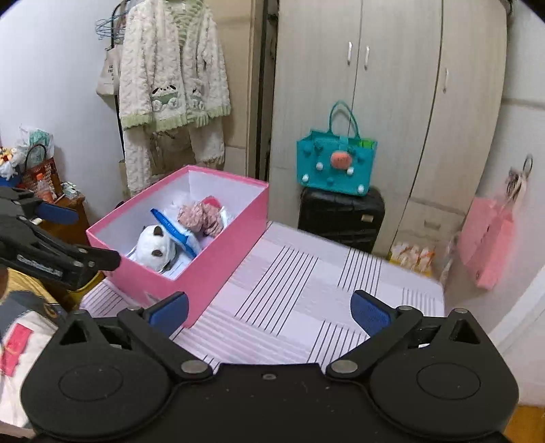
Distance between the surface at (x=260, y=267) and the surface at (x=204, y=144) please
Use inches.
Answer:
40.9 in.
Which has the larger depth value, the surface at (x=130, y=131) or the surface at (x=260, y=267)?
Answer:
The surface at (x=130, y=131).
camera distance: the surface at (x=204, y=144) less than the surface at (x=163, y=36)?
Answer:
No.
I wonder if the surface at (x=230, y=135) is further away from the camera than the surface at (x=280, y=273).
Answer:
Yes.
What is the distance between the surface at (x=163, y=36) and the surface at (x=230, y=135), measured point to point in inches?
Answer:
27.1 in.
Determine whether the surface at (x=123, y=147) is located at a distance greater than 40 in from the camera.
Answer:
Yes.
